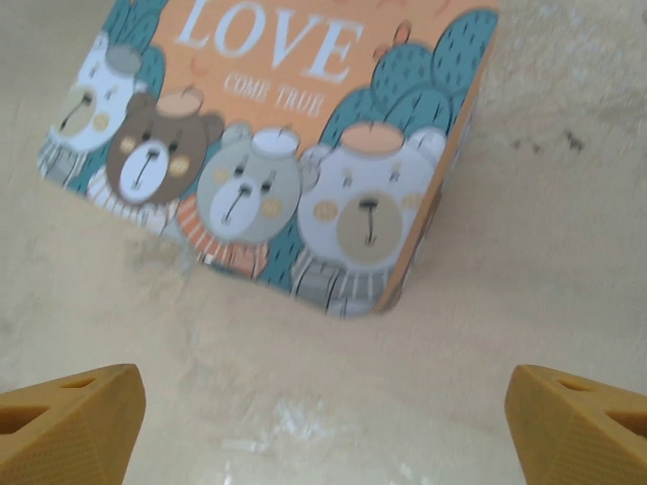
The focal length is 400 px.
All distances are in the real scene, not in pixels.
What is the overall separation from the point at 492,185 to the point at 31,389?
0.636 feet

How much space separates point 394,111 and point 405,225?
0.042 meters

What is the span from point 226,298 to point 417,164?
0.138m

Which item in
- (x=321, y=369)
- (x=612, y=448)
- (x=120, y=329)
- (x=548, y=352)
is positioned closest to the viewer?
(x=612, y=448)

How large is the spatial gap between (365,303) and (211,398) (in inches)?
5.15

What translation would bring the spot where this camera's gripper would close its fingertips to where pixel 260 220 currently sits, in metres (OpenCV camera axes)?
(-0.023, -0.041, 0.053)

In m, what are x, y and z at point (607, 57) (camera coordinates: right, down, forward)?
(0.140, -0.090, 0.194)

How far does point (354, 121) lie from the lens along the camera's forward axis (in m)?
0.144

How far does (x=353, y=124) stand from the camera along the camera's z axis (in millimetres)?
144

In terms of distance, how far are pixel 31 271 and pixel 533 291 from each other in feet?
1.012

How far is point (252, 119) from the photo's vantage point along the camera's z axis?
157mm

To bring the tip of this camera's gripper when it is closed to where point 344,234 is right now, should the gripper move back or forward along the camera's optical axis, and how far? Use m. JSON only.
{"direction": "forward", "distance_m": 0.043}

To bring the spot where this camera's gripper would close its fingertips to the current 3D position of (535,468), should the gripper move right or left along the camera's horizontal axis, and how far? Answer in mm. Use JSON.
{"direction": "right", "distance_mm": 45}

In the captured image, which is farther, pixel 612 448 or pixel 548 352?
pixel 548 352

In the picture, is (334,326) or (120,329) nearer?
(334,326)

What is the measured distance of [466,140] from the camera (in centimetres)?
20.4

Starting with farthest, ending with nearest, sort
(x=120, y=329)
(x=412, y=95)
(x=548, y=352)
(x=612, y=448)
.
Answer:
(x=120, y=329) > (x=548, y=352) > (x=412, y=95) > (x=612, y=448)

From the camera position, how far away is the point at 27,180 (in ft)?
0.946

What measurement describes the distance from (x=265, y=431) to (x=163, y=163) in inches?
5.57

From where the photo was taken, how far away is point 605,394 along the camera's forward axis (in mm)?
77

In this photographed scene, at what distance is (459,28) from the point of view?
140 millimetres

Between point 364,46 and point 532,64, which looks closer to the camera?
point 364,46

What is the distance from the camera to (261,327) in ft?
0.708

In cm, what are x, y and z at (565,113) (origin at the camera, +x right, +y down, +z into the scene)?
(12.0, -6.2, 19.4)

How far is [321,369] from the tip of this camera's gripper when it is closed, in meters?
0.113

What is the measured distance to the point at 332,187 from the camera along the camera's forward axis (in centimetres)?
14.1

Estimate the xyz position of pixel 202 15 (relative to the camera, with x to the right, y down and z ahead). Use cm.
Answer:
(-5.2, -9.9, 17.4)
